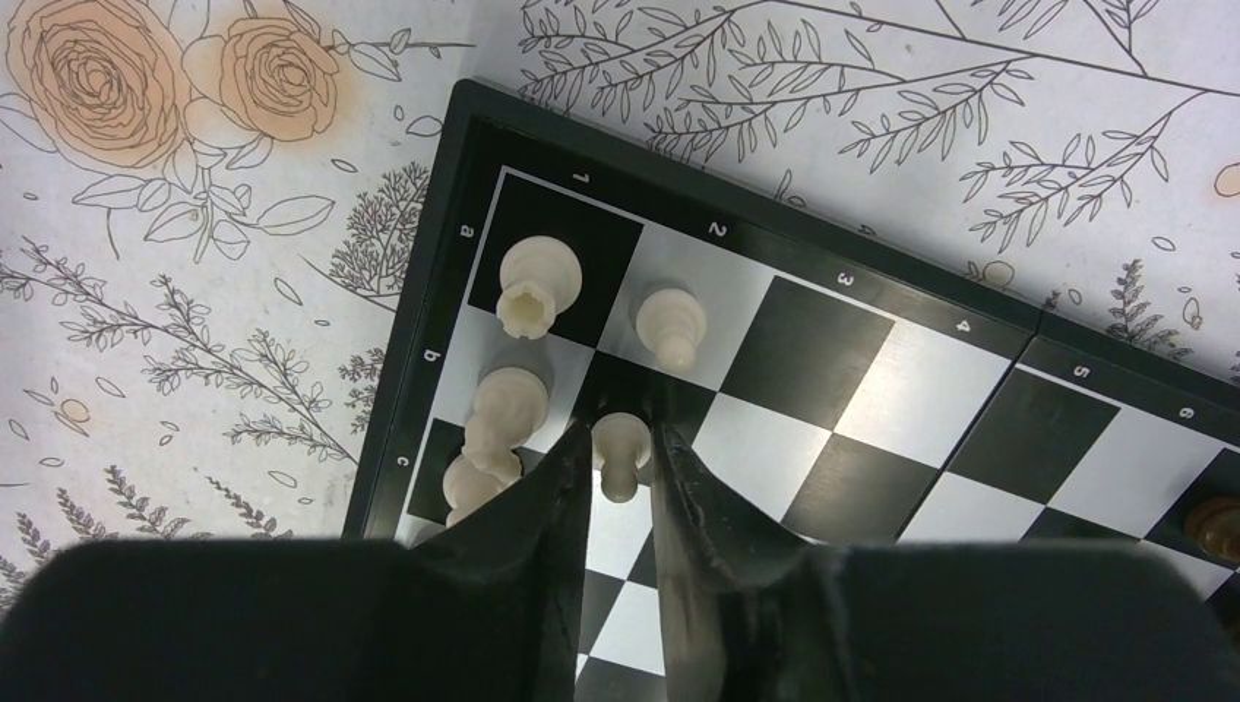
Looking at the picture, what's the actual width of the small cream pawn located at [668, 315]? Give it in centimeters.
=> About 1.6 centimeters.
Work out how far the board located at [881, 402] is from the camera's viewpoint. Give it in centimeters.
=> 15.5 centimeters, roughly.
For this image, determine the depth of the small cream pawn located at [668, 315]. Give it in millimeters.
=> About 142 millimeters from the camera.
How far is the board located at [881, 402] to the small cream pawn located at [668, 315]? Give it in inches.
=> approx 2.3 inches
